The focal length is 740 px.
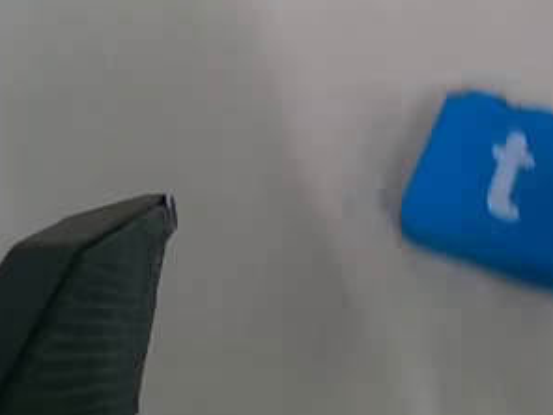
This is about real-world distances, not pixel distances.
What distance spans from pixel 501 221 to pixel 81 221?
0.230ft

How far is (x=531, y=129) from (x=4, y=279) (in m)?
0.093

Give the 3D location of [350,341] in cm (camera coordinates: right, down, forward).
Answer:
(1.3, 2.3, 12.8)

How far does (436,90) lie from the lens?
15.1cm

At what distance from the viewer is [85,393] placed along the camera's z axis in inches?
3.01

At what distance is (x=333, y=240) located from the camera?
139 millimetres

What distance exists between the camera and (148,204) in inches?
3.84

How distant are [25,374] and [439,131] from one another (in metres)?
0.091

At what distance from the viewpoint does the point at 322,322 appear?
131mm

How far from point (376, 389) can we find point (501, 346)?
2.2 centimetres

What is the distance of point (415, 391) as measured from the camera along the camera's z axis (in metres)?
0.121

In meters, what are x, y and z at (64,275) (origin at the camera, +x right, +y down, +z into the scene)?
(-0.020, 0.006, 0.074)

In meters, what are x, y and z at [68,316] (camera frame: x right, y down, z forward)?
(-0.019, 0.010, 0.072)

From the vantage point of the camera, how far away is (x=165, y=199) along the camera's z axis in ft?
0.339

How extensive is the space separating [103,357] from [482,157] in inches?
3.07

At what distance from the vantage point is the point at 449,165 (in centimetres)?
13.1

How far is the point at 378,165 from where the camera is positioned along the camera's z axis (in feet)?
0.478
